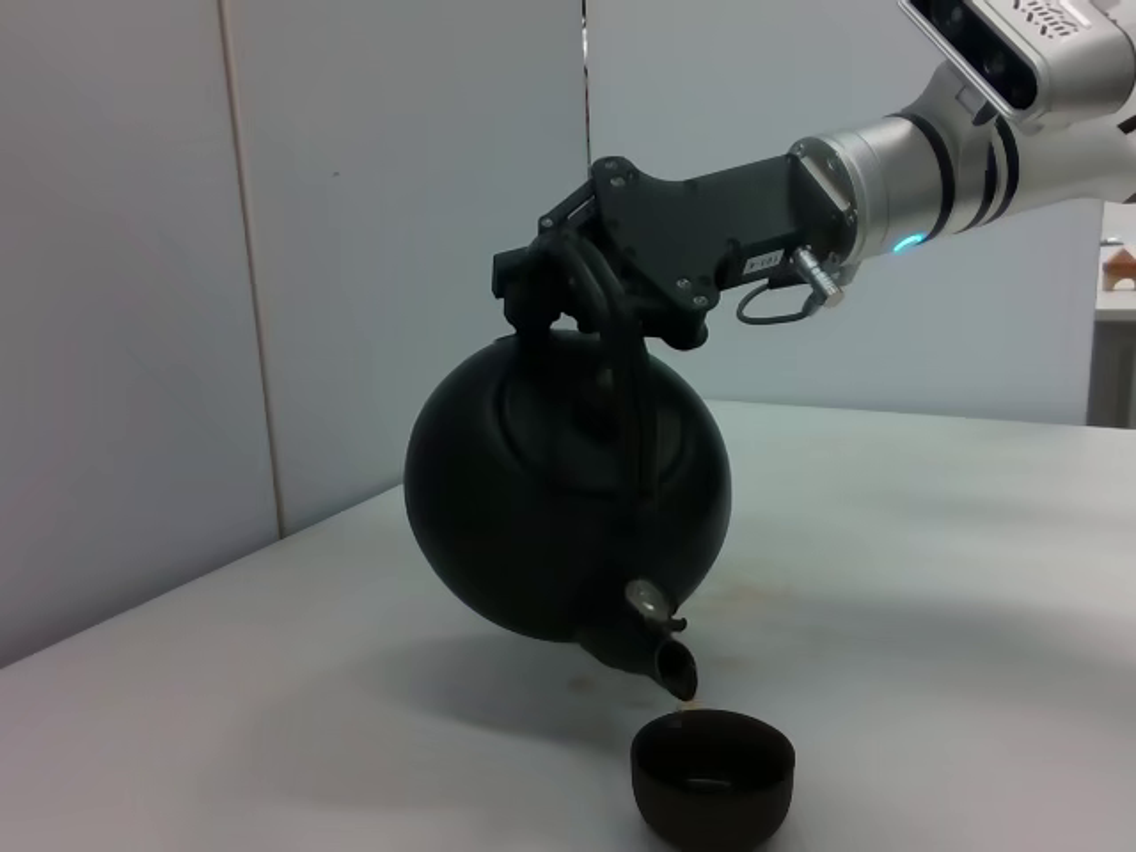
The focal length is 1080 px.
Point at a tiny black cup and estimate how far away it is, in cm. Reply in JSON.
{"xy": [712, 771], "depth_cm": 36.6}
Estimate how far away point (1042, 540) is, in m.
0.581
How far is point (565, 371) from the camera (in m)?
0.384
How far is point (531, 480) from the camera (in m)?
0.369
